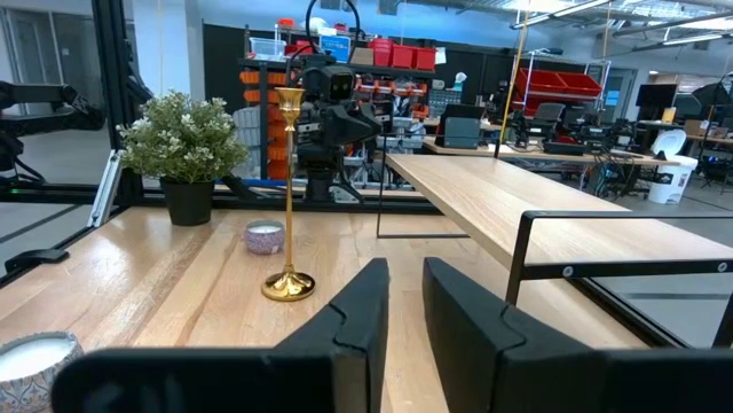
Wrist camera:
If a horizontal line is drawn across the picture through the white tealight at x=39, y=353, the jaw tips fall above it.
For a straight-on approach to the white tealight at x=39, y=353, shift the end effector 268mm left and 152mm down.
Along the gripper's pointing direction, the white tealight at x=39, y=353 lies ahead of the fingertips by 132mm.
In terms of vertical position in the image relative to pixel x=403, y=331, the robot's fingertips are further up.
